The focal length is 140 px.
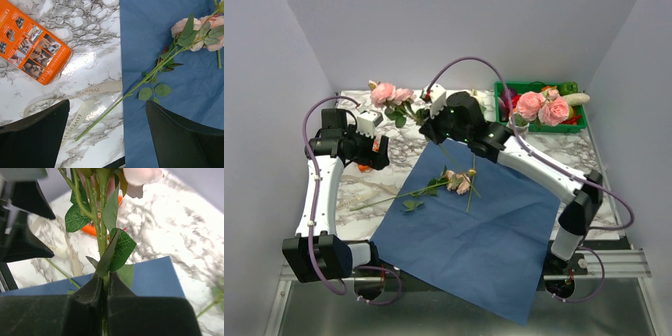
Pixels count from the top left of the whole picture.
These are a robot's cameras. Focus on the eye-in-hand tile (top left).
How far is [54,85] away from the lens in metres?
0.33

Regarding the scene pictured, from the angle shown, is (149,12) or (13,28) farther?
(149,12)

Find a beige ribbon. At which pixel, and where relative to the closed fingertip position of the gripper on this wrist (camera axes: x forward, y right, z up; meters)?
[94, 90], offset (0.177, -0.037, 0.007)

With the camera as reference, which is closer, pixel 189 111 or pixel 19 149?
pixel 19 149

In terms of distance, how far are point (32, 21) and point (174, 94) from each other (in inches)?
14.72

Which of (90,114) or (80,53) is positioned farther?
(90,114)

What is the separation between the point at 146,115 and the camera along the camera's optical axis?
36.1cm

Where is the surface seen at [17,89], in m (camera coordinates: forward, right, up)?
(0.318, -0.223, -0.008)

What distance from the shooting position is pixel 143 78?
34.5 cm

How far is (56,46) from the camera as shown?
0.951 feet

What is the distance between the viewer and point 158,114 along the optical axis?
0.11 meters

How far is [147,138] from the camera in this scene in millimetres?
371

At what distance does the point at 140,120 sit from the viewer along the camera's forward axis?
0.36 m

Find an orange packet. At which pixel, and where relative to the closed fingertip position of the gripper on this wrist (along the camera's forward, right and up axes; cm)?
(31, 45), offset (13.5, -16.4, 10.2)

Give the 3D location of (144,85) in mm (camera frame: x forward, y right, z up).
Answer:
(348, 81, 1)

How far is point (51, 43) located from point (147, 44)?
0.22 meters

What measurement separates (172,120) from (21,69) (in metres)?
0.31

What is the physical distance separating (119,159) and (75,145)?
0.416ft

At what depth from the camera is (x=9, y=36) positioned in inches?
10.89
